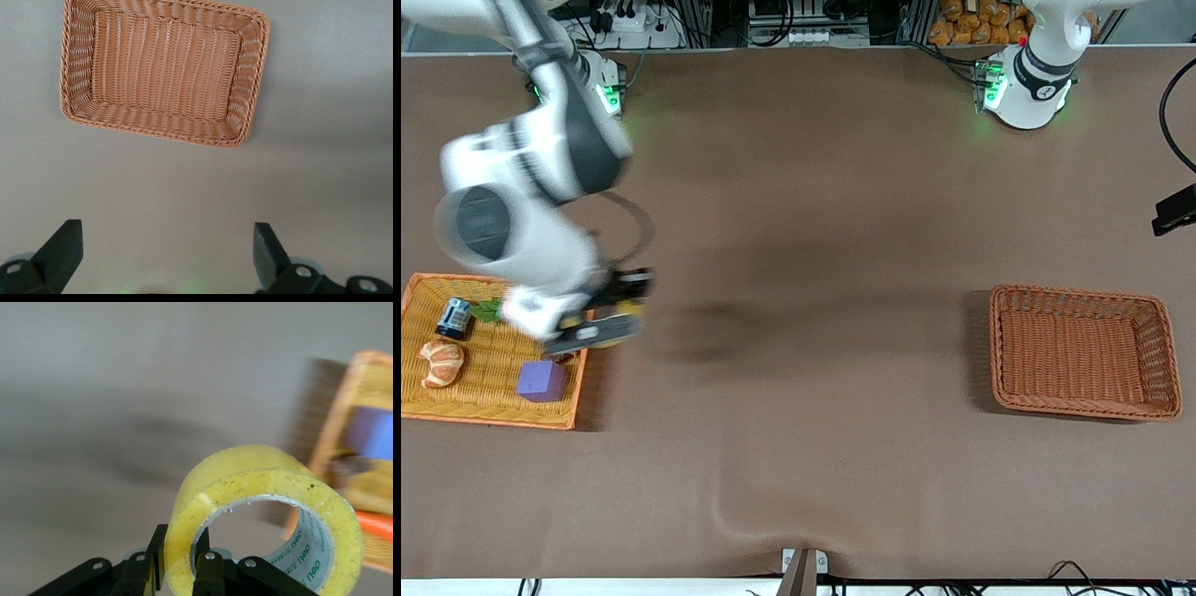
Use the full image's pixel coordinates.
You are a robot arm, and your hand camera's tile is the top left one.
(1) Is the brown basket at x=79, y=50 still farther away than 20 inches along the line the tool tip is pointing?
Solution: No.
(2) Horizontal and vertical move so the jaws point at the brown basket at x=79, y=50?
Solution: 7.2 inches to the left, 6.7 inches up.
